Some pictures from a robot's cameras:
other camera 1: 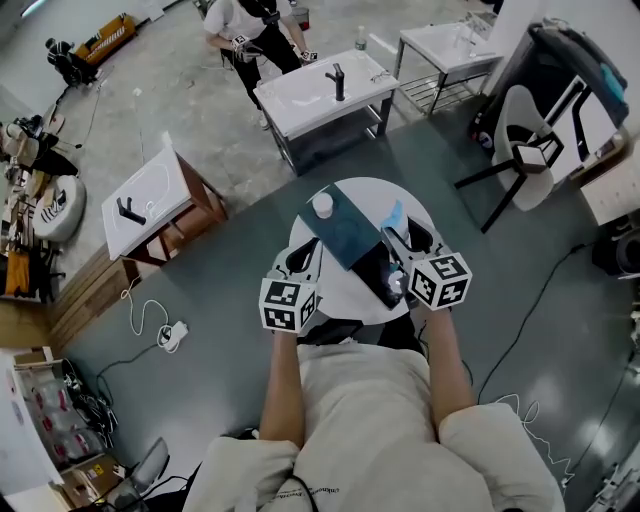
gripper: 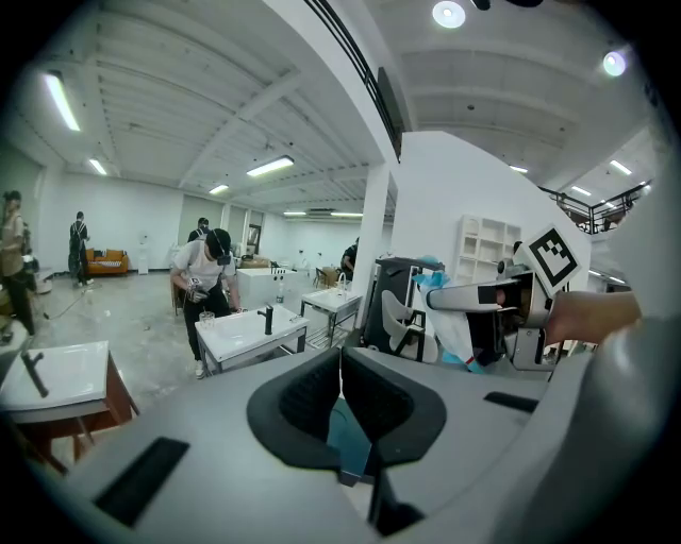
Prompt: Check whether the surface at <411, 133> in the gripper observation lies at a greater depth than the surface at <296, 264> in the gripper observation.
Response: No

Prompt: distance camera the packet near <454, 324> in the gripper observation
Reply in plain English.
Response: Looks like 0.17 m.

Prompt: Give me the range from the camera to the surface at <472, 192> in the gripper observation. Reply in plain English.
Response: Approximately 2.36 m.

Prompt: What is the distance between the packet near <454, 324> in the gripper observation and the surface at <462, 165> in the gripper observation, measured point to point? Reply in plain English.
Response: 3.79 m or so.

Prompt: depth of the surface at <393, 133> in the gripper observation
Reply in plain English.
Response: 2.87 m or so.

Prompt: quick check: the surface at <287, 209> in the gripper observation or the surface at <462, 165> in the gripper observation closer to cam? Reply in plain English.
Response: That would be the surface at <462, 165> in the gripper observation.

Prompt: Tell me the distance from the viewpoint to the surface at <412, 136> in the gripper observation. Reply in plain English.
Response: I'd say 2.79 m.

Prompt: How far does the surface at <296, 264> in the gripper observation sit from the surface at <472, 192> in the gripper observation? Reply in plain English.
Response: The distance is about 6.02 m.

